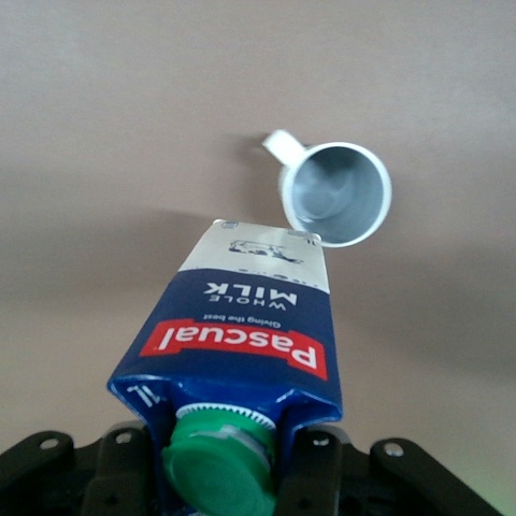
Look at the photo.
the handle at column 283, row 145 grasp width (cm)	2.6
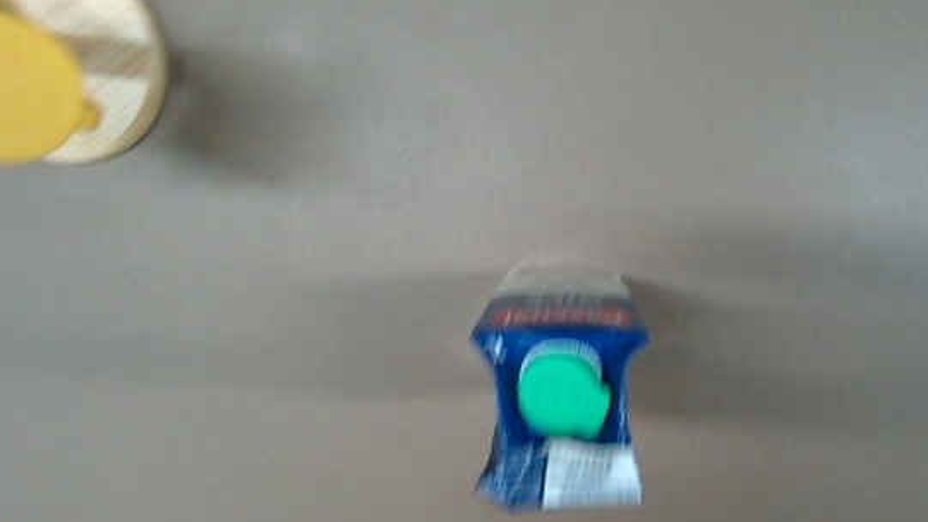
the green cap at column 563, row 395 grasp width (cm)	3.5
